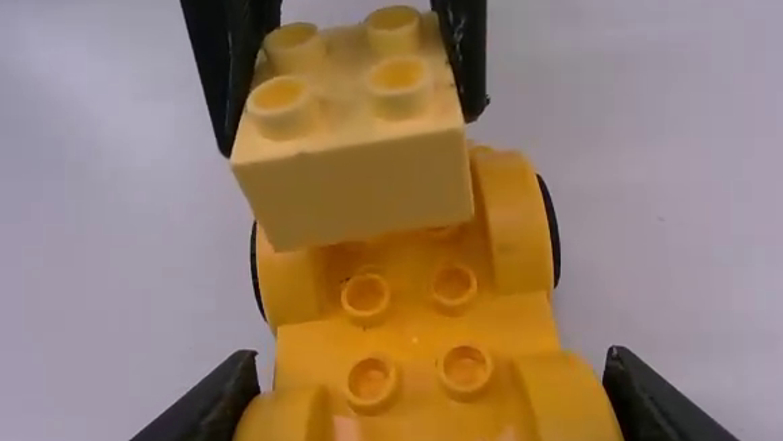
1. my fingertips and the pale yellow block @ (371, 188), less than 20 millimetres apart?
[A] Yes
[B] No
B
